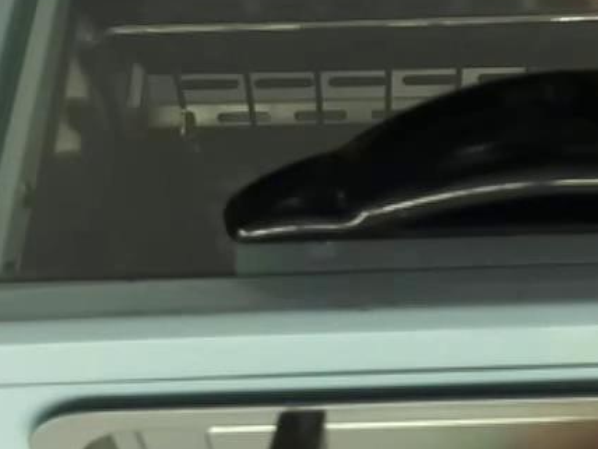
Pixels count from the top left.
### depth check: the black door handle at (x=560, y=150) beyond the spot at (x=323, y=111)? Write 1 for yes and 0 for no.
0

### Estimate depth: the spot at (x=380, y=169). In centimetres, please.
about 19.9 centimetres

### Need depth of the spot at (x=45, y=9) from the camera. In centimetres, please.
about 27.6 centimetres

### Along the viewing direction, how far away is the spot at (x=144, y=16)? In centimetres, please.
about 28.1 centimetres

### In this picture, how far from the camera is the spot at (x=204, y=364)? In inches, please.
about 8.3 inches

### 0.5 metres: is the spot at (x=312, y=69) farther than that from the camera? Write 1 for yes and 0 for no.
0

